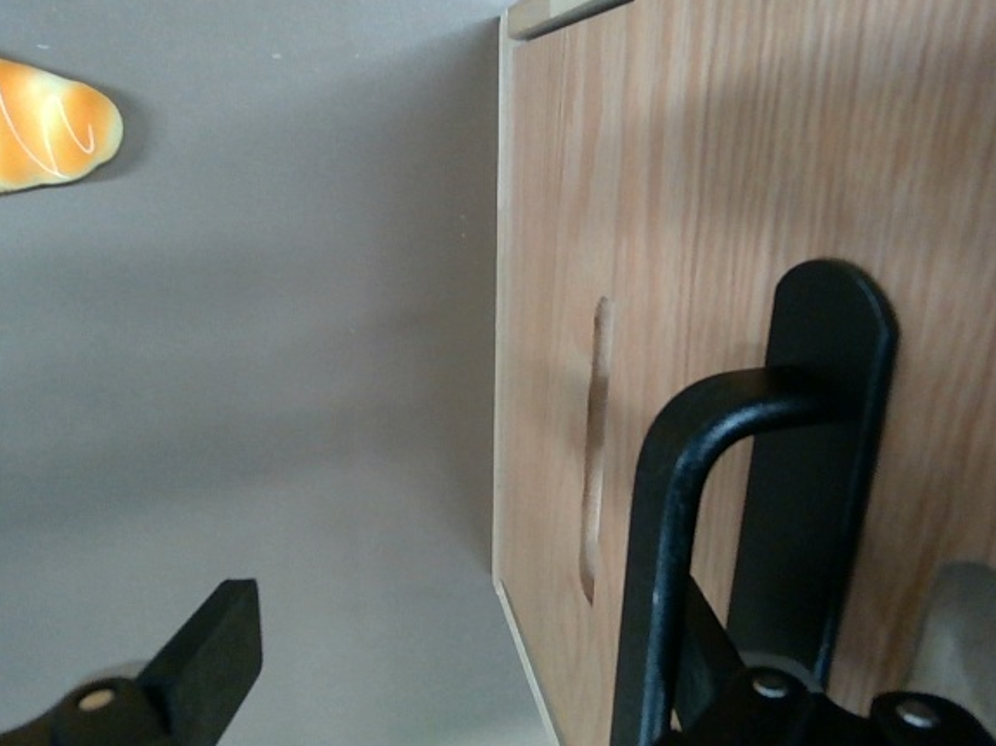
- measured fingertip distance to the roll at (21,122): 25.6 cm
